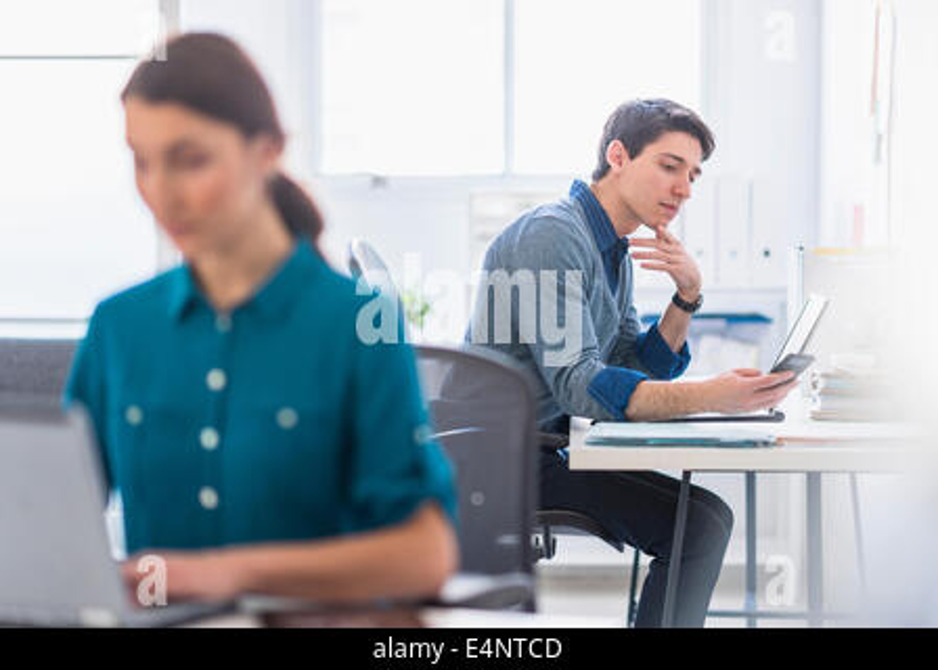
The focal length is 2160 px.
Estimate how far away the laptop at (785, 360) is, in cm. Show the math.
Endpoints: (678, 421), (820, 294)
Physical size ≈ 33.9 cm
Size in the image = √((820 - 678)² + (421 - 294)²) = 191 px
Distance = focal length × physical size / size in the image = 2160 × 33.9 / 191 = 383.4 cm
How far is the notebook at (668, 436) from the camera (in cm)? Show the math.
Endpoints: (586, 434), (776, 436)
Physical size ≈ 29.7 cm
Size in the image = √((776 - 586)² + (436 - 434)²) = 190 px
Distance = focal length × physical size / size in the image = 2160 × 29.7 / 190 = 337.6 cm
